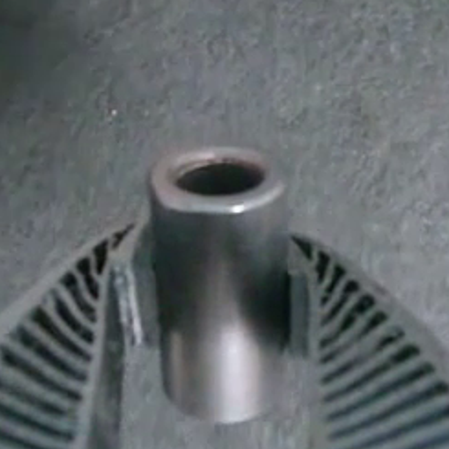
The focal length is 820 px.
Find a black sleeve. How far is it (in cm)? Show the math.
Location: (219, 275)
Endpoints: (215, 149), (239, 421)
Size in the image = √((239 - 215)² + (421 - 149)²) = 273 px
True size ≈ 4.3 cm
Distance from the camera = focal length · true size / size in the image = 820 · 4.3 / 273 = 12.9 cm
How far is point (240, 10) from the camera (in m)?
0.23
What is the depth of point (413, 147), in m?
0.23
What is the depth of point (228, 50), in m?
0.23
